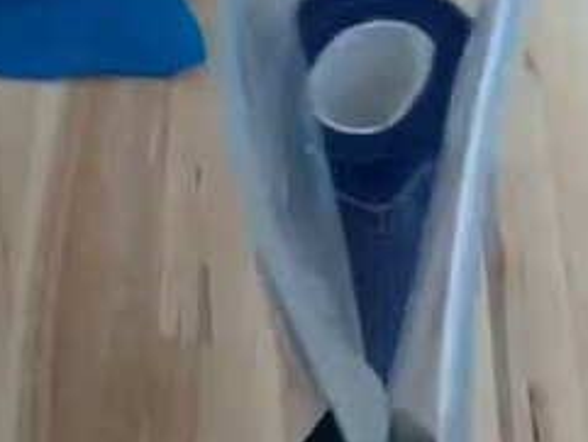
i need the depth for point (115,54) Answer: About 10.8 inches.
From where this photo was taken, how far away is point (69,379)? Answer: About 9.0 inches.
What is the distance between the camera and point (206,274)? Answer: About 10.3 inches.
